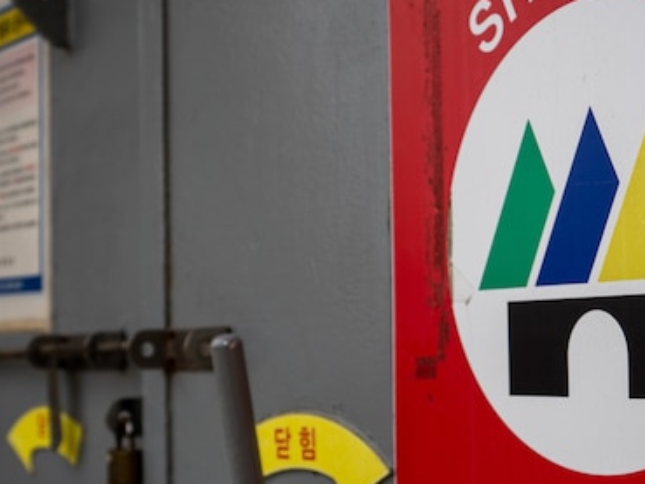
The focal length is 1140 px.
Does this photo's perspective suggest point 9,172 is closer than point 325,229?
No

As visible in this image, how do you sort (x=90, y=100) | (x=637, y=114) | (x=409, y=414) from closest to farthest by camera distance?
(x=637, y=114) < (x=409, y=414) < (x=90, y=100)

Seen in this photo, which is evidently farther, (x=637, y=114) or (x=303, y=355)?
(x=303, y=355)

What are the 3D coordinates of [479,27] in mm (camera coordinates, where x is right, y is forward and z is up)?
(102, 742, 139)

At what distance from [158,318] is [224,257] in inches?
4.3

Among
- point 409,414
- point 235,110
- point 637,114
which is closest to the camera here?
point 637,114

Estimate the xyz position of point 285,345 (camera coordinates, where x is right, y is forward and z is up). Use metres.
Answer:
(-0.03, 0.91, -0.08)

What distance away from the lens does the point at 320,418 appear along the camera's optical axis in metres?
0.87

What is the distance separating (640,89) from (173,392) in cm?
55

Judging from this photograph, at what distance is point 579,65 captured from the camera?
0.67 m

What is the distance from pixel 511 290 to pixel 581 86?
133 mm

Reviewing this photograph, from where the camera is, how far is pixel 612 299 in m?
0.64

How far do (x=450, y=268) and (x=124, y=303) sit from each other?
0.48 m

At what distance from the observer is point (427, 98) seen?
2.55ft

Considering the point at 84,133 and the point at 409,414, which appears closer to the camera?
the point at 409,414

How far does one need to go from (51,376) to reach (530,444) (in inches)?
26.7

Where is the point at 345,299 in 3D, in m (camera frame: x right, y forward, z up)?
(0.02, 0.85, -0.04)

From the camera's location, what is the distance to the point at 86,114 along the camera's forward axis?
122 centimetres

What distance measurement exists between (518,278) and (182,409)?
0.42 metres

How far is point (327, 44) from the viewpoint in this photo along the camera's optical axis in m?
0.88

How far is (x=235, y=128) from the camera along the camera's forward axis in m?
0.97

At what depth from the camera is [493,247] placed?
72cm

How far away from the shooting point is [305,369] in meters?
0.89
